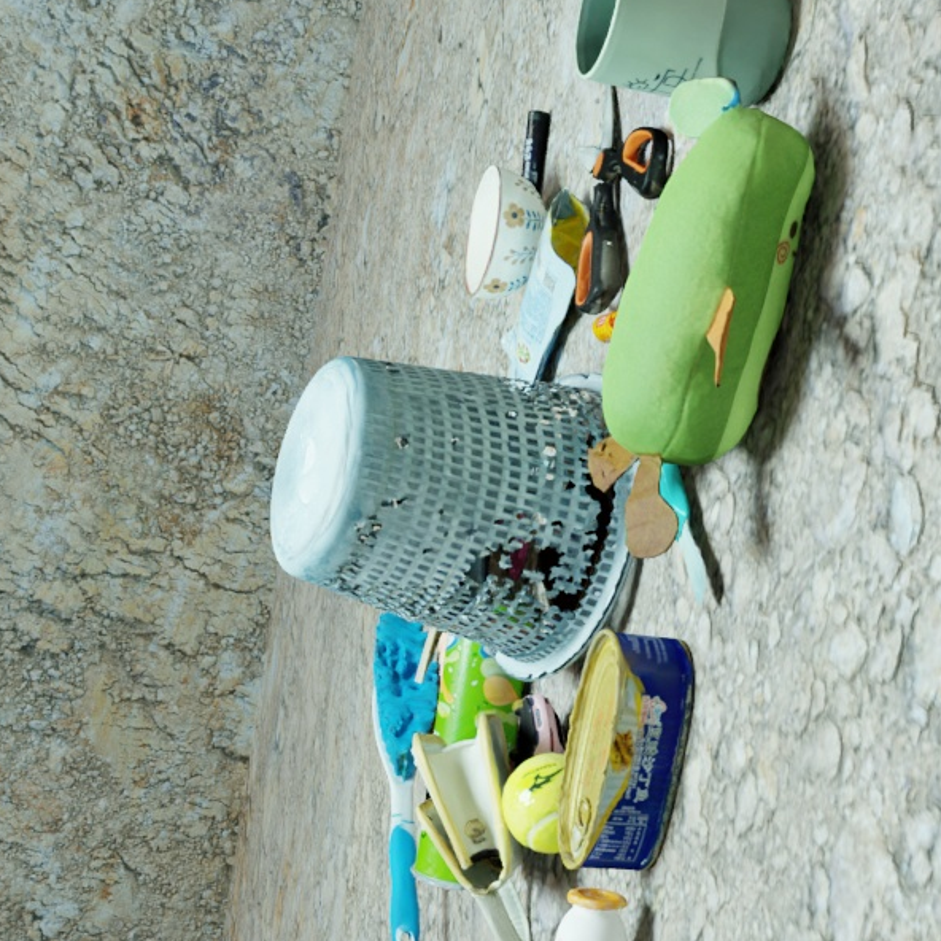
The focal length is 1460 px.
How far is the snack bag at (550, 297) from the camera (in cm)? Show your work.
Edge pixels: (578, 198), (516, 380)
Physical size parallel to the image plane ≈ 15.9 cm
Apparent size = √((578 − 516)² + (380 − 198)²) = 192 px
Distance from the camera = focal length × physical size / apparent size = 1460 × 15.9 / 192 = 120.9 cm
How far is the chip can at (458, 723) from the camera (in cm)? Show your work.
Edge pixels: (452, 633), (446, 885)
Physical size parallel to the image plane ≈ 20.3 cm
Apparent size = √((452 − 446)² + (885 − 633)²) = 252 px
Distance from the camera = focal length × physical size / apparent size = 1460 × 20.3 / 252 = 117.6 cm
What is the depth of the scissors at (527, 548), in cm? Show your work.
Edge pixels: (555, 448), (508, 576)
Physical size parallel to the image plane ≈ 11.5 cm
Apparent size = √((555 − 508)² + (576 − 448)²) = 136 px
Distance from the camera = focal length × physical size / apparent size = 1460 × 11.5 / 136 = 123.5 cm
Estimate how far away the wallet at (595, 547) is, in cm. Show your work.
Edge pixels: (610, 489), (556, 606)
Physical size parallel to the image plane ≈ 9.3 cm
Apparent size = √((610 − 556)² + (606 − 489)²) = 129 px
Distance from the camera = focal length × physical size / apparent size = 1460 × 9.3 / 129 = 105.3 cm
